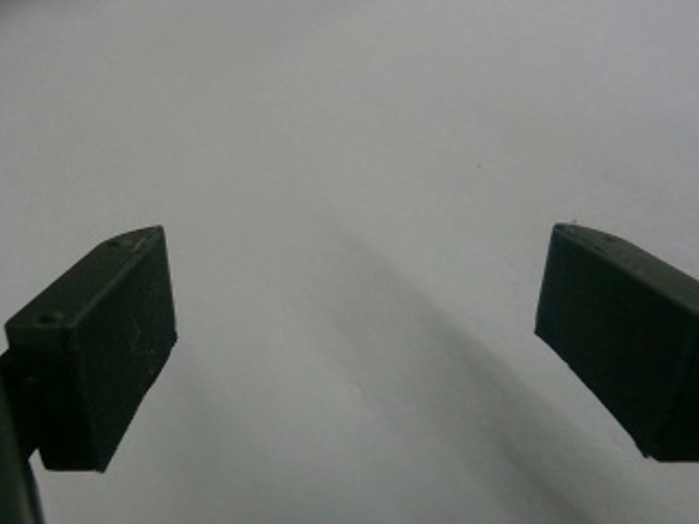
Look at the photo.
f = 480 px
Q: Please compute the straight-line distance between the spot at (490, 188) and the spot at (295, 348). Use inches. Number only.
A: 3.3
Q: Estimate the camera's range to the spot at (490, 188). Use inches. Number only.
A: 6.5
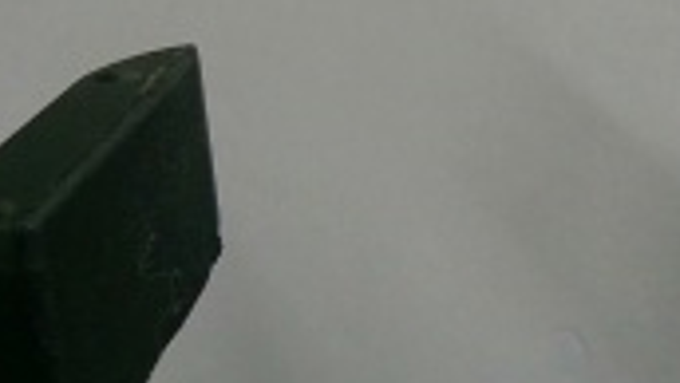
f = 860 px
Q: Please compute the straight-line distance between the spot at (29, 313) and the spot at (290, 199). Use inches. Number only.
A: 3.8
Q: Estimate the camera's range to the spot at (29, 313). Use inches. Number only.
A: 2.9
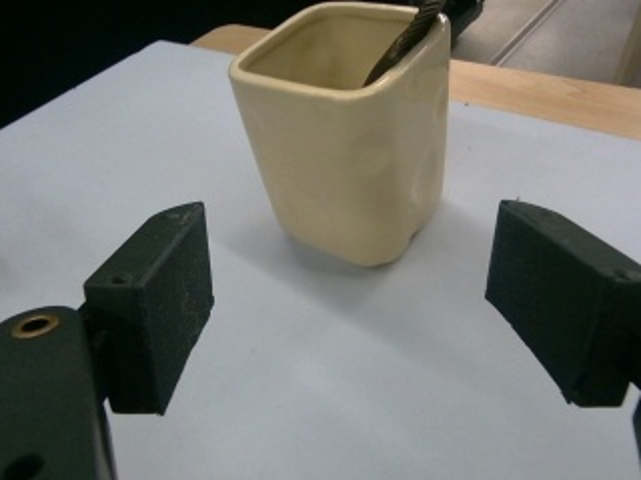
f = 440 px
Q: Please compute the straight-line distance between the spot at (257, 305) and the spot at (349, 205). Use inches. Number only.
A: 3.2
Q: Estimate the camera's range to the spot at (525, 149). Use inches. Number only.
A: 11.7
